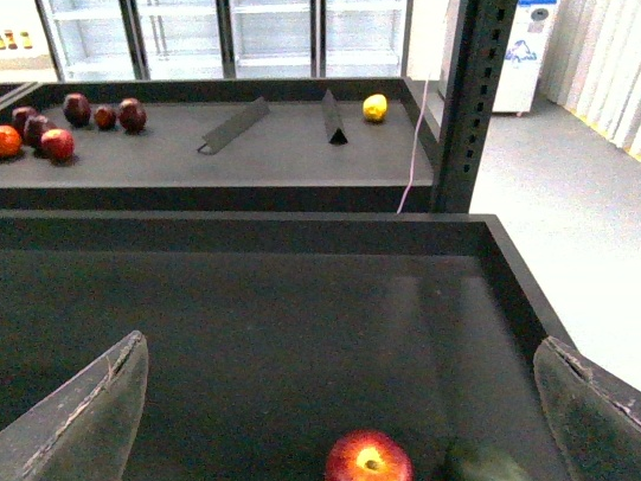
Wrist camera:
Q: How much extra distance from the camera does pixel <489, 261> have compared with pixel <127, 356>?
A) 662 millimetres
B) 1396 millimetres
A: A
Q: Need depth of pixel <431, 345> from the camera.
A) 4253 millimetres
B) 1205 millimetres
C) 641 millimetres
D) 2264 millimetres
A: C
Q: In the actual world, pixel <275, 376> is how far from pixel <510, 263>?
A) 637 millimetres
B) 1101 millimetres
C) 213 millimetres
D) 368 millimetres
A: D
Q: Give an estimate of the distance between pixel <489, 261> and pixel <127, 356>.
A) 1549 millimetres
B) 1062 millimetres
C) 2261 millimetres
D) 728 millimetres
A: D
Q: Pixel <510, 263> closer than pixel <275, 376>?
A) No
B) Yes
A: A
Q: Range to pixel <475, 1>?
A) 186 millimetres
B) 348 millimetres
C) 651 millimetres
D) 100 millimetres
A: C
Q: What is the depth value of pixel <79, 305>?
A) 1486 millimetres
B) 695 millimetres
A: B
